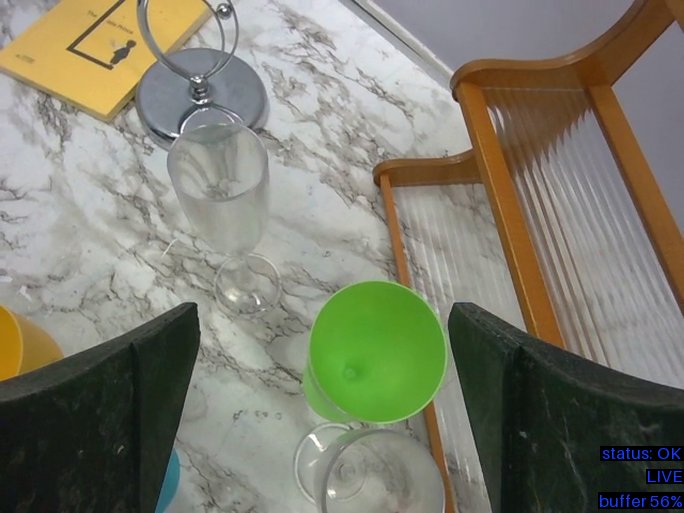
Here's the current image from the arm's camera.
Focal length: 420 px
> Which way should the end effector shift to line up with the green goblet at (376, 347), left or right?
Pretty sure it's right.
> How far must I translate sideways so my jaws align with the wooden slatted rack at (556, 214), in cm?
26.6 cm right, approximately.
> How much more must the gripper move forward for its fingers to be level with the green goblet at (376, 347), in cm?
Approximately 7.2 cm.
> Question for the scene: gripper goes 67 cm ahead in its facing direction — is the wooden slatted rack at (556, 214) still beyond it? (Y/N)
N
